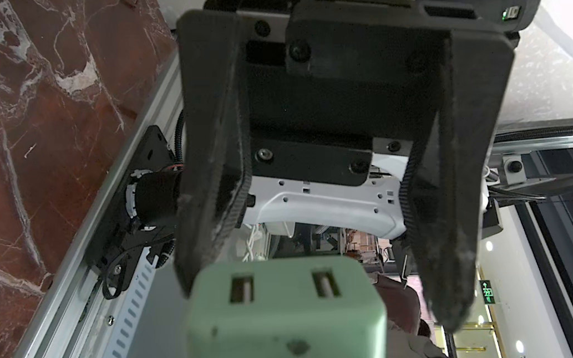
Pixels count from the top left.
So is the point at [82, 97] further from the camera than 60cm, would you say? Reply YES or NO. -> NO
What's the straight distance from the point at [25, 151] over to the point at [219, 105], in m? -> 0.303m
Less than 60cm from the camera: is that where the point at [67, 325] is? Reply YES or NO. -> YES
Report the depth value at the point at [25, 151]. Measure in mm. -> 327mm
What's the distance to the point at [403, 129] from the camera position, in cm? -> 15.4cm
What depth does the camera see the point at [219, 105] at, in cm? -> 10.4cm
